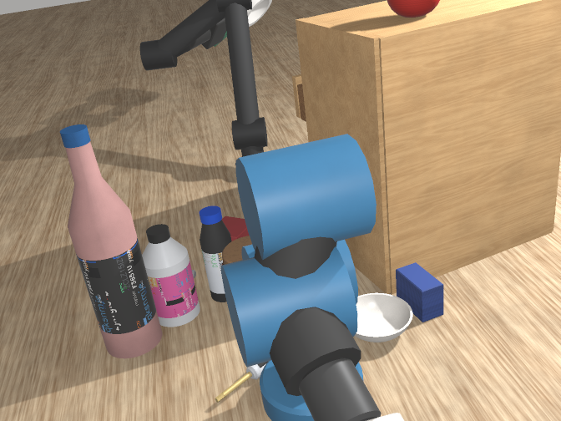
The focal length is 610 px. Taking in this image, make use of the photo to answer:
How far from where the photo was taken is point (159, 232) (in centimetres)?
78.7

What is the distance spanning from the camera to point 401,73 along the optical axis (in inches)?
27.85

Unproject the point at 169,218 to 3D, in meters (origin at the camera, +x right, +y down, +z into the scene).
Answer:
(-0.209, 0.015, 1.128)

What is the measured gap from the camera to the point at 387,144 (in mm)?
737

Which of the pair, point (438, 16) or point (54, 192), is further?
point (54, 192)

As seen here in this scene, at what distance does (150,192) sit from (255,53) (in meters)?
1.185

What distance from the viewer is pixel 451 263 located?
86.1 centimetres

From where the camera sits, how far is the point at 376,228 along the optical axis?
2.644ft

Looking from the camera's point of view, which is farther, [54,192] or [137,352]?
[54,192]

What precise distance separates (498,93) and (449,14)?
0.393ft

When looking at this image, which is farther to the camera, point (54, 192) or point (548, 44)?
point (54, 192)

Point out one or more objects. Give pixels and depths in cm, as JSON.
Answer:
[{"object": "bowl", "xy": [381, 317], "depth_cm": 78.8}, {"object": "bottle", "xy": [109, 255], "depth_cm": 71.2}]

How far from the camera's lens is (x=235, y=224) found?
952mm

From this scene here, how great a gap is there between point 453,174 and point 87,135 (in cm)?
46.3

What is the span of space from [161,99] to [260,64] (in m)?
0.421

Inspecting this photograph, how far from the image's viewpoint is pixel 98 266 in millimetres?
715

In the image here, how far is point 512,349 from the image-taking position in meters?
0.713

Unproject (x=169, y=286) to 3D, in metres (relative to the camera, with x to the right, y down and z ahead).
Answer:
(-0.147, 0.100, 0.799)
